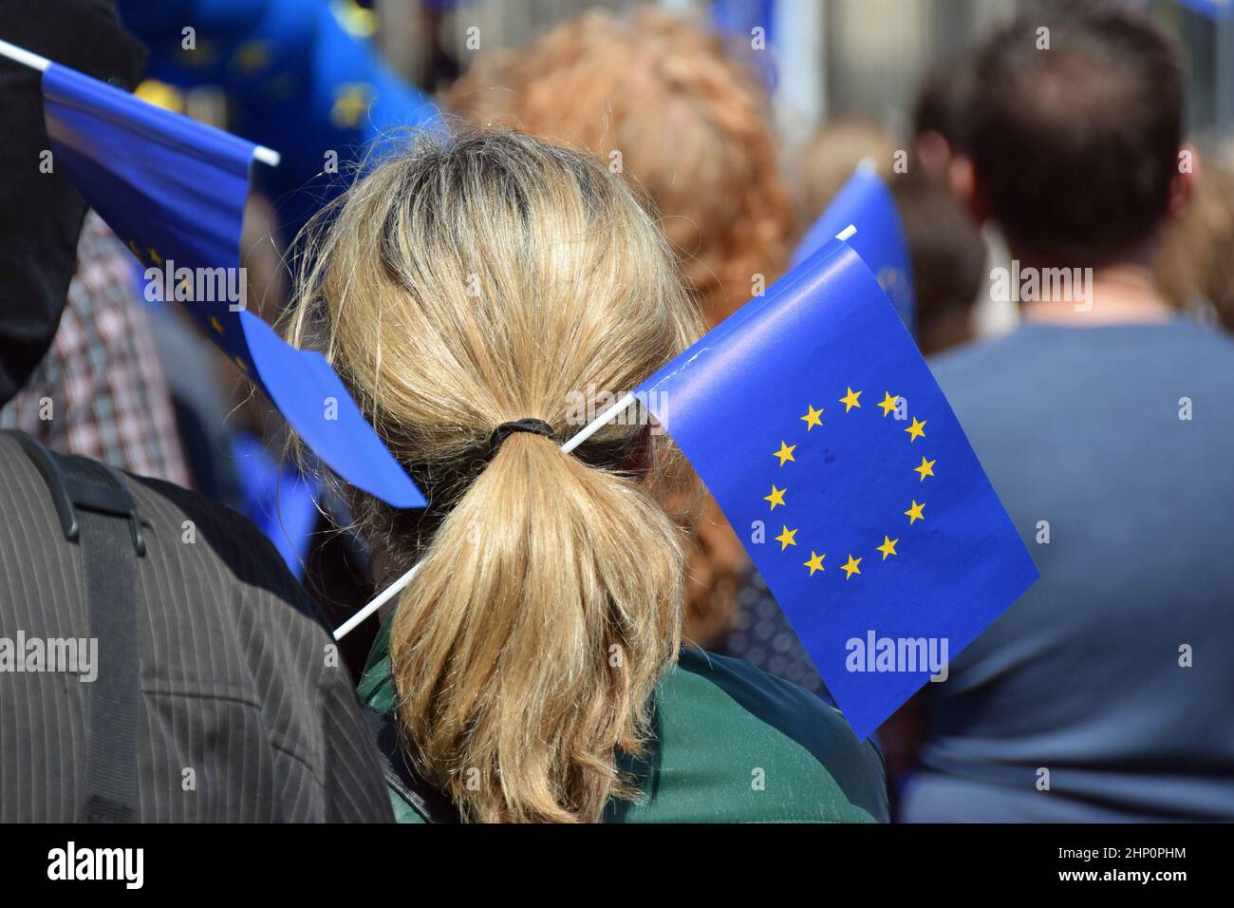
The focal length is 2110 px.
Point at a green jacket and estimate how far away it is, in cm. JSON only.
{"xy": [722, 751], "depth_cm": 101.5}
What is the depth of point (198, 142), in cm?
91.7
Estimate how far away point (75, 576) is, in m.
0.919
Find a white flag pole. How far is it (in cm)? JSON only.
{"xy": [564, 450], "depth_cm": 100.7}
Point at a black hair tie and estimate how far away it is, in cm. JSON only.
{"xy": [519, 427], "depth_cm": 101.2}
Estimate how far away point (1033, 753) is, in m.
1.313
